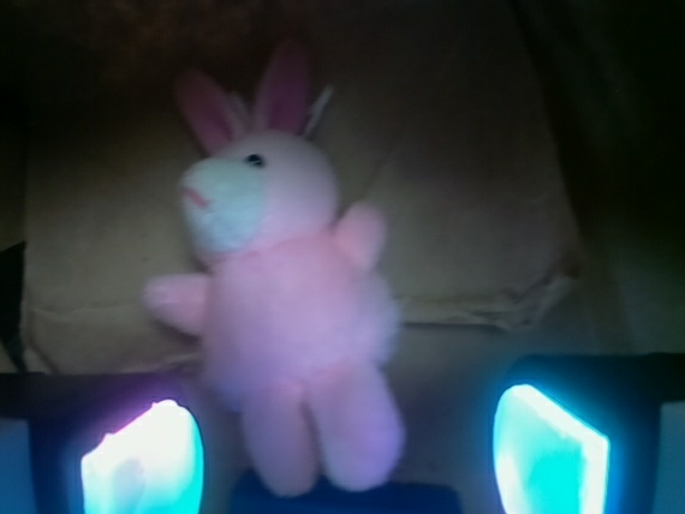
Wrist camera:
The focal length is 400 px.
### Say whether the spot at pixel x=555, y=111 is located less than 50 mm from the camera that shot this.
No.

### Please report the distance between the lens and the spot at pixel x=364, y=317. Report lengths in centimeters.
Approx. 7.6 cm.

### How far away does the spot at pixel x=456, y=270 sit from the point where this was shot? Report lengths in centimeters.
Approx. 10.1 cm.

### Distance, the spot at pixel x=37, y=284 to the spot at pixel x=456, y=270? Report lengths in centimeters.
Approx. 11.2 cm.

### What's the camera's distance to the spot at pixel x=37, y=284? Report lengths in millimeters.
Approx. 101 mm.

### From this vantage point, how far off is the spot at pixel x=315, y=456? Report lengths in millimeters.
Approx. 70 mm.

